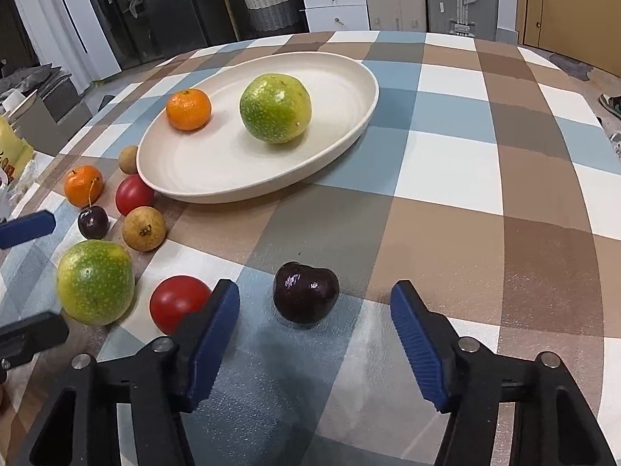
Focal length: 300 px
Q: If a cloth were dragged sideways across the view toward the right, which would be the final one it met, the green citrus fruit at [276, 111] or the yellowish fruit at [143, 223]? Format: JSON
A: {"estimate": "the green citrus fruit"}
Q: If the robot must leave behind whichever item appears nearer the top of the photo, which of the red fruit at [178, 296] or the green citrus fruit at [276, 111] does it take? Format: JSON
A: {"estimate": "the red fruit"}
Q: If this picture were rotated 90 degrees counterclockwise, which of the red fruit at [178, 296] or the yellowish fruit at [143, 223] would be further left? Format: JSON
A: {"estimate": "the yellowish fruit"}
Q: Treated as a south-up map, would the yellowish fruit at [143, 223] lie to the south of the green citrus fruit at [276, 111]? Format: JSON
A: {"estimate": "no"}
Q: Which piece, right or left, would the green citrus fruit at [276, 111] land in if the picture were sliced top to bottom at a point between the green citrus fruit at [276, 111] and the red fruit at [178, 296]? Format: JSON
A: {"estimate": "right"}
